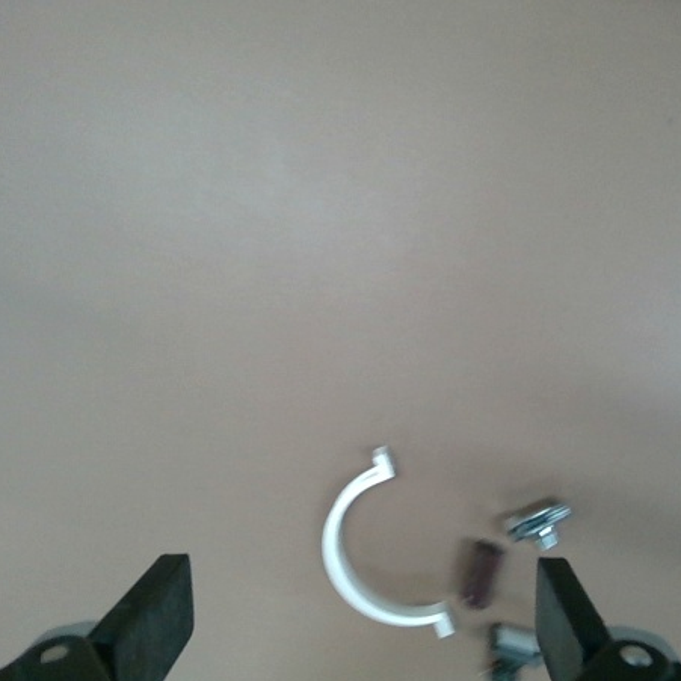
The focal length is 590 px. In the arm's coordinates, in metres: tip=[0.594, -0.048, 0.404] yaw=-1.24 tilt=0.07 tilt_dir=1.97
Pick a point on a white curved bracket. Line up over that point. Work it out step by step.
White curved bracket: at (363, 600)
Spot straight below the gripper: (419, 393)
Error right in the image ~ -0.060 m
Error up in the image ~ -0.205 m
Image right, in the arm's axes = (cos(yaw), sin(yaw)) = (cos(-1.24), sin(-1.24)) = (0.325, -0.946)
Image up, in the arm's axes = (-sin(yaw), cos(yaw)) = (0.946, 0.325)
Move = error right * image right + error up * image up = -0.060 * (0.325, -0.946) + (-0.205) * (0.946, 0.325) = (-0.213, -0.010) m
New position = tip + move = (0.594, -0.048) + (-0.213, -0.010) = (0.381, -0.058) m
Length of the move = sqrt((-0.213)**2 + (-0.010)**2) = 0.213 m
Lined up already (within 0.02 m)? 0.213 >= 0.02, so no
